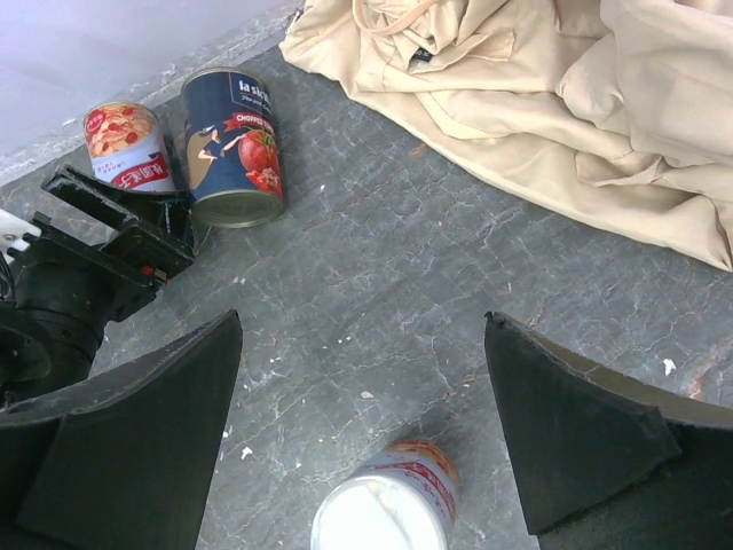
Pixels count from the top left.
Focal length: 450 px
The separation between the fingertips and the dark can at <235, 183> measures 8.7 inches.
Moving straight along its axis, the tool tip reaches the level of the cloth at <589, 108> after 7.2 inches.
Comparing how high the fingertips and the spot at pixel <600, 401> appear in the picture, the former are higher.
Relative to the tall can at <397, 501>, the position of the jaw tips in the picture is higher.
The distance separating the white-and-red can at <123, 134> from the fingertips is 13.3 inches.
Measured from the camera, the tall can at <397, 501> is 8.2 inches away.
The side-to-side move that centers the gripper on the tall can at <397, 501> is 0.7 inches to the right.
